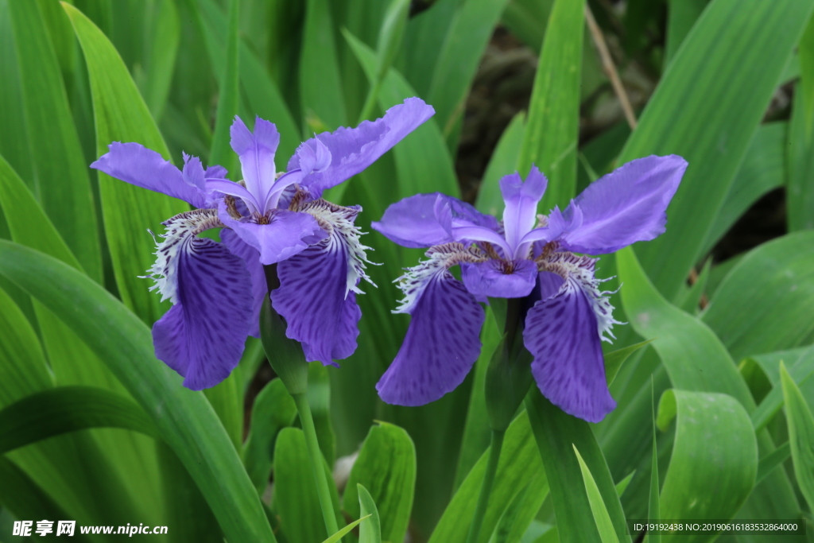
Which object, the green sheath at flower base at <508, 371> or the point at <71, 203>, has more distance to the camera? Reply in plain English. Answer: As for the green sheath at flower base at <508, 371> and the point at <71, 203>, the farther away is the point at <71, 203>.
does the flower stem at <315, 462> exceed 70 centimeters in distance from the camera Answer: Nope
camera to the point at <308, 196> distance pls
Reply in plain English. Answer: From the lens, the point at <308, 196> is about 30.3 centimeters away.
